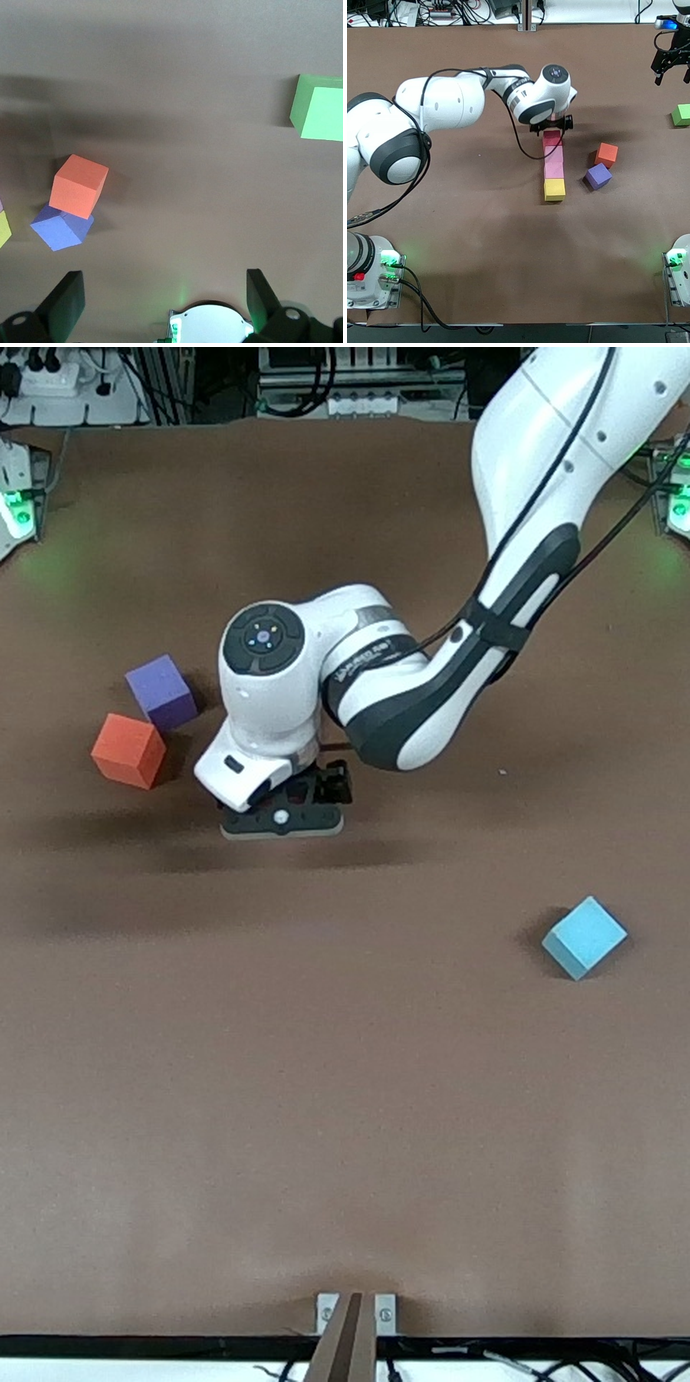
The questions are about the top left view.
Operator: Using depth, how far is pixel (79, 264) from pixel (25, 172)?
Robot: 21.9 cm
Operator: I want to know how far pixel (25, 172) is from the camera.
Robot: 46.1 cm
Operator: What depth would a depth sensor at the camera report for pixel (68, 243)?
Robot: 45.1 cm
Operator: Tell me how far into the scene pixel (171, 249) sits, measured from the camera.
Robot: 51.8 cm
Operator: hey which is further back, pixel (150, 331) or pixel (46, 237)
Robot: Pixel (150, 331)
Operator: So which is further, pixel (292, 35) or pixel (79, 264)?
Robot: Pixel (79, 264)
